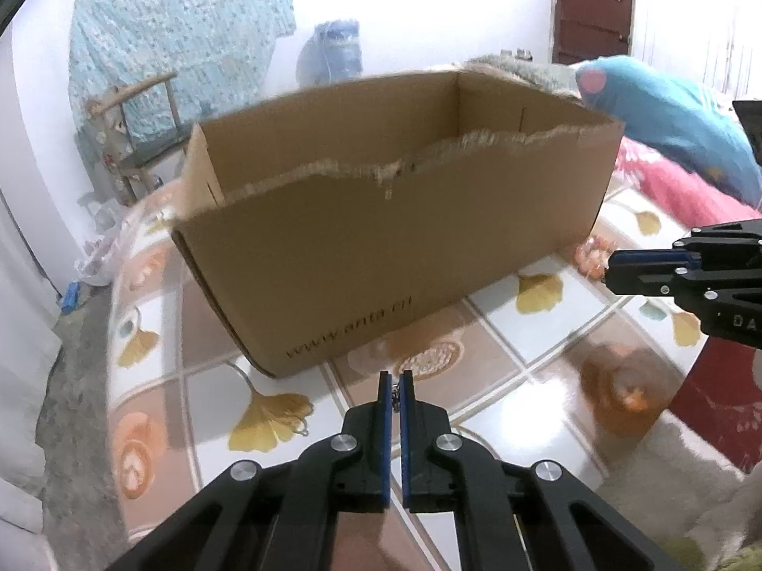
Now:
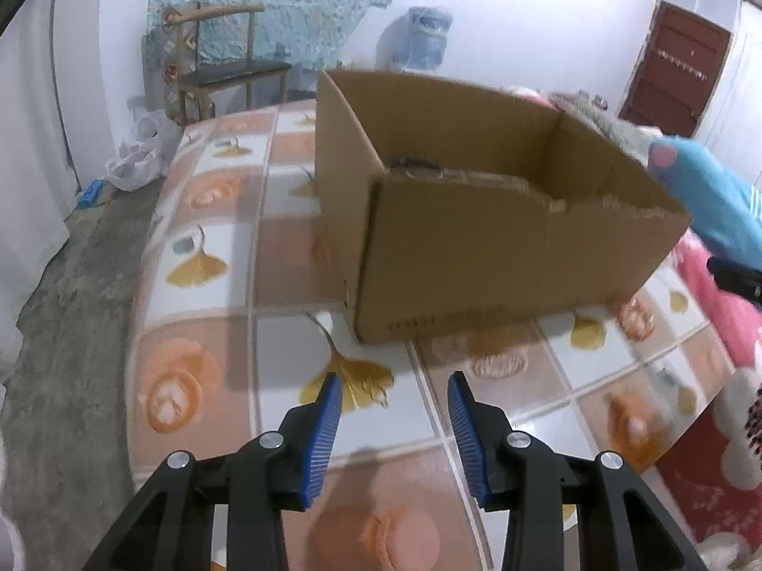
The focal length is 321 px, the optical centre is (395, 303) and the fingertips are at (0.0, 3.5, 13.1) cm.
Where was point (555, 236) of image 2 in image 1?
[416, 202]
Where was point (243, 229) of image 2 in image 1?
[169, 298]
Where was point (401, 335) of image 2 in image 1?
[313, 359]
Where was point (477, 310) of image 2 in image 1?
[381, 310]
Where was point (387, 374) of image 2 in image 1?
[304, 402]
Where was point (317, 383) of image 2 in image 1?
[241, 427]
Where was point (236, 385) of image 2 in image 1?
[177, 444]
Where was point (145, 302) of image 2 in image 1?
[107, 389]
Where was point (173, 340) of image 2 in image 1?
[127, 416]
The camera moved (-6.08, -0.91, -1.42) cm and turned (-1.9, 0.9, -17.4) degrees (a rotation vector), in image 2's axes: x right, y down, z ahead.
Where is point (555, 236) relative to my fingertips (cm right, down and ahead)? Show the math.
Same point in image 1: (416, 202)
Lens distortion: too large to triangulate
Depth ~ 14.6 cm
Right of the camera ~ 8.1 cm
Down from the camera ~ -3.4 cm
From the fingertips = (right, down, depth) - fingertips = (8.1, -3.4, 14.6) - (0.0, 3.5, 13.1) = (8.1, -6.9, 1.5) cm
Is that point where the fingertips would close? no
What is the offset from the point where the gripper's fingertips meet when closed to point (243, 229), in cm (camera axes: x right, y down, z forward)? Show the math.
Same point in image 1: (169, 298)
Lens distortion: too large to triangulate
Depth ~ 23.4 cm
Right of the camera ~ -12.3 cm
Down from the camera ~ -6.0 cm
From the fingertips = (right, down, depth) - fingertips = (-12.3, -6.0, 23.4) - (0.0, 3.5, 13.1) = (-12.3, -9.5, 10.3) cm
Is that point where the fingertips would close? no
